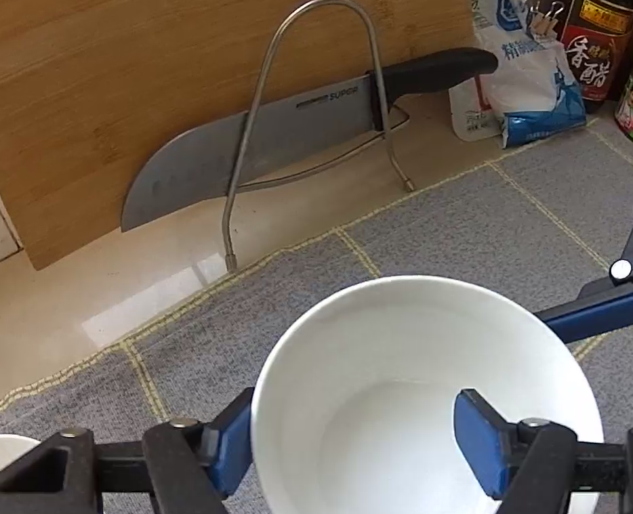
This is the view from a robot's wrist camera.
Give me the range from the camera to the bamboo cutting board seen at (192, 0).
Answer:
23.4 centimetres
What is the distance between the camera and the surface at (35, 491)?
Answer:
7.7 centimetres
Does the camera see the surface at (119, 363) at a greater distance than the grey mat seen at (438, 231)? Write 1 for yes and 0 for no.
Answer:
0
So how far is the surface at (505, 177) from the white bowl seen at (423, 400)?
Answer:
26.2 centimetres
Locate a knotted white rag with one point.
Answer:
no knotted white rag in view
